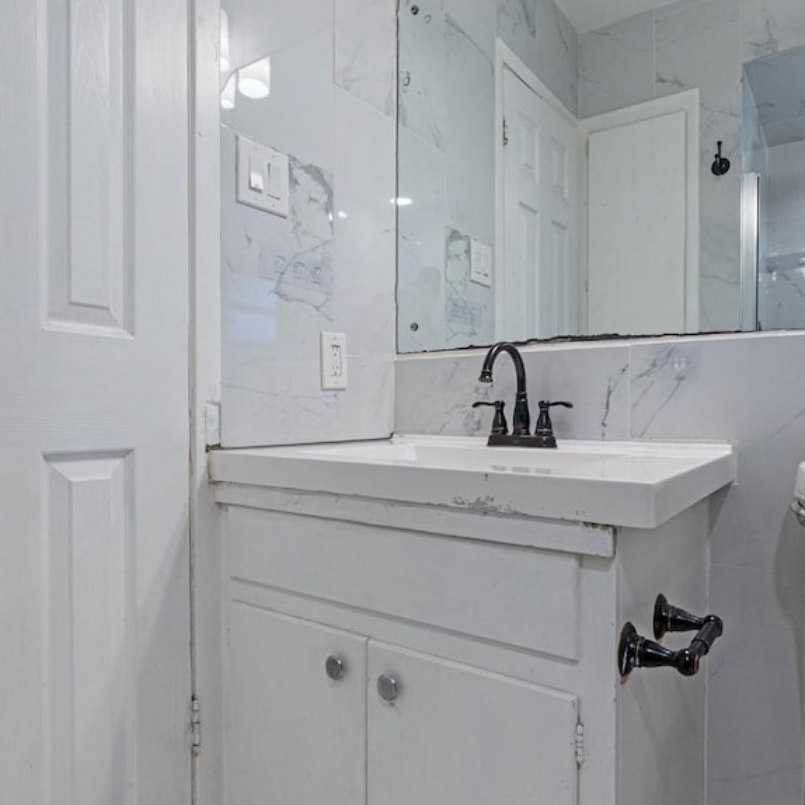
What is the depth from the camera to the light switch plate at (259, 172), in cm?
126.2
